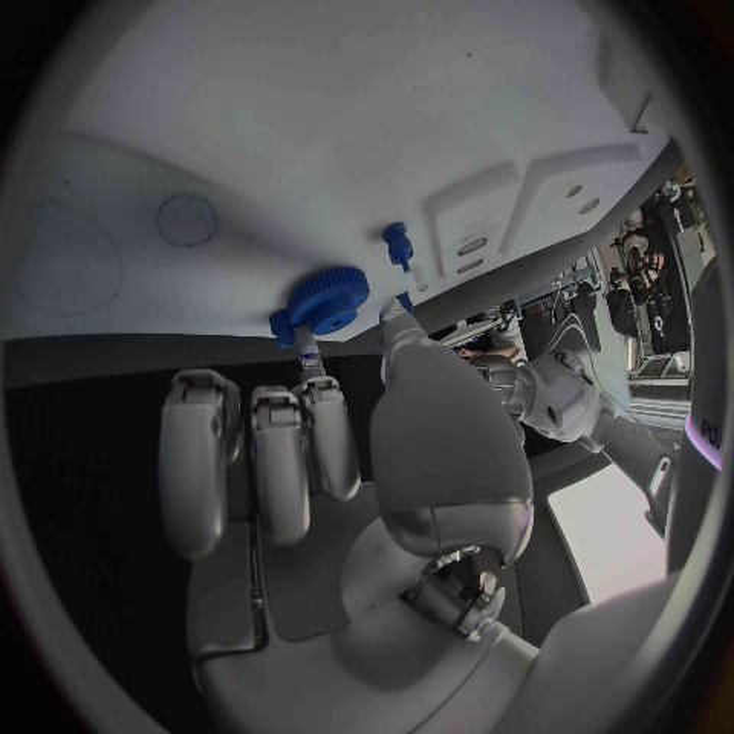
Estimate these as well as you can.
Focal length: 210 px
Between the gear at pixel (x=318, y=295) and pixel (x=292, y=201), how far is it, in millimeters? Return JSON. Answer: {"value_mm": 57}
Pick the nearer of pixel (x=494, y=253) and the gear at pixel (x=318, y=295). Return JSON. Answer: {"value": "gear at pixel (x=318, y=295)"}
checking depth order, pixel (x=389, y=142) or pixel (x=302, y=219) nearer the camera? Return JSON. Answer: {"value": "pixel (x=389, y=142)"}
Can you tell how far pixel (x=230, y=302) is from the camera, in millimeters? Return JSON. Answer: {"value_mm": 111}
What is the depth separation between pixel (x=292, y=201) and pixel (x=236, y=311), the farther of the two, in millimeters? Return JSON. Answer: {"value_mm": 55}
